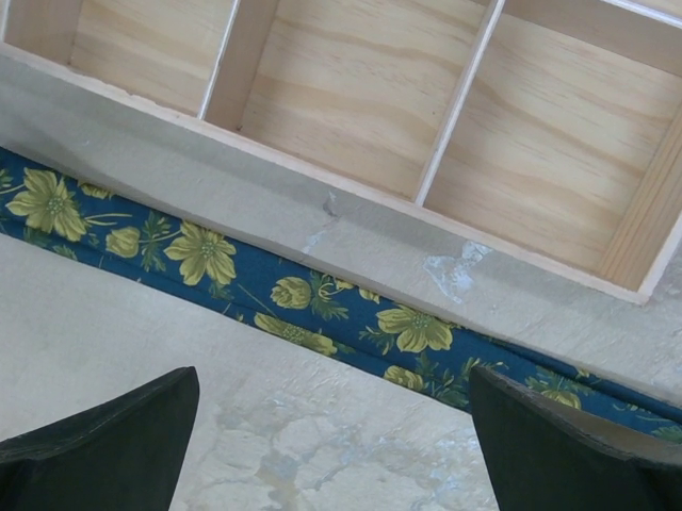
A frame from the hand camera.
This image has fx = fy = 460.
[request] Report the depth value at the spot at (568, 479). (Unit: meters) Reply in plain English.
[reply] That's 0.084 m.
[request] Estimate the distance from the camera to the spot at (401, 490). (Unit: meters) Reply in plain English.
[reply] Somewhere near 0.291 m.
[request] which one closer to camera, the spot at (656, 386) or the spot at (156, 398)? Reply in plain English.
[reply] That would be the spot at (156, 398).
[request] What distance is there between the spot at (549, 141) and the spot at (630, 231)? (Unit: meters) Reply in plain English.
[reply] I'd say 0.062 m.
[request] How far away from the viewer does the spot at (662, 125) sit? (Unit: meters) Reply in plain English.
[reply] Estimated at 0.237 m.
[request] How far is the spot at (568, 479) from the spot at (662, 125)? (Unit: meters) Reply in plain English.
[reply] Roughly 0.224 m in a straight line.
